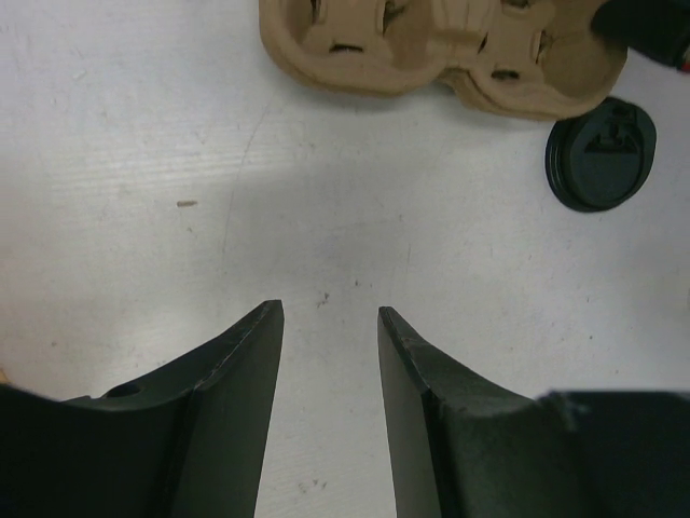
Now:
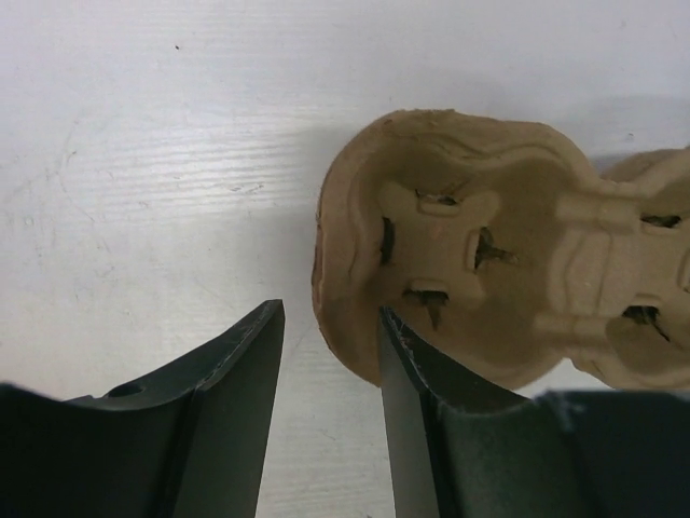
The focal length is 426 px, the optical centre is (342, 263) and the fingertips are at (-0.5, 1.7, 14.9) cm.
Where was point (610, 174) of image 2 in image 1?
out of view
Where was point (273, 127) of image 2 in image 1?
out of view
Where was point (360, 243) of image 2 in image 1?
out of view
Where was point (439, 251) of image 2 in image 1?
[356, 16]
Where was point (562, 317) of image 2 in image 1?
[444, 36]
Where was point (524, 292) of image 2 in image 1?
[418, 27]
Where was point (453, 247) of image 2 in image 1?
[367, 12]
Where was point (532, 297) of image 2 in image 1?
[423, 26]
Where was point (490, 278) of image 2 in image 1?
[395, 37]
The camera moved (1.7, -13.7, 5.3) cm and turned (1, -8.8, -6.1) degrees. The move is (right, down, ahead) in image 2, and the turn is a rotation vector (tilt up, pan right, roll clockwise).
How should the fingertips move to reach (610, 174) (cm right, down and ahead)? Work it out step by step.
In image 1: out of view, so can't triangulate
Depth by eye ≈ 17.9 cm
Right of the camera ≈ 11.4 cm
Down from the camera ≈ -3.8 cm
Offset = (right, down, depth) − fingertips = (11.4, -3.8, 17.9) − (-0.5, 1.7, 14.9) = (11.9, -5.5, 3.0) cm
Between the fingers? no
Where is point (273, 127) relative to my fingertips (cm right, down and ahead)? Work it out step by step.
In image 1: out of view, so can't triangulate
Depth by eye ≈ 20.3 cm
Right of the camera = (x − centre x) × depth ÷ focal length = (273 − 342) × 20.3 ÷ 426 = -3.3 cm
Down from the camera = (y − centre y) × depth ÷ focal length = (127 − 263) × 20.3 ÷ 426 = -6.5 cm
Offset = (right, down, depth) − fingertips = (-3.3, -6.5, 20.3) − (-0.5, 1.7, 14.9) = (-2.8, -8.2, 5.4) cm
Between the fingers? no
